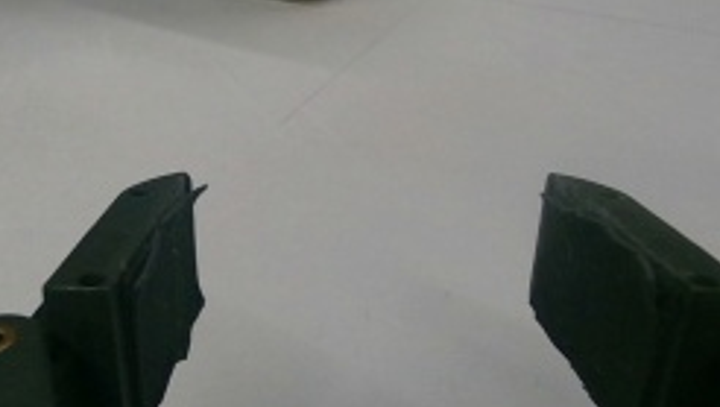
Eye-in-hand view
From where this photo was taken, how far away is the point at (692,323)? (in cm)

approx. 7.1 cm

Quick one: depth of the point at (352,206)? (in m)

approx. 0.197 m

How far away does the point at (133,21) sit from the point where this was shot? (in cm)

approx. 30.7 cm

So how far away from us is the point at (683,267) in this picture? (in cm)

approx. 7.4 cm

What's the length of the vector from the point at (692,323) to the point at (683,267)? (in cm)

approx. 0.6 cm

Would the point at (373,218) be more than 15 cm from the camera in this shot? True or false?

true

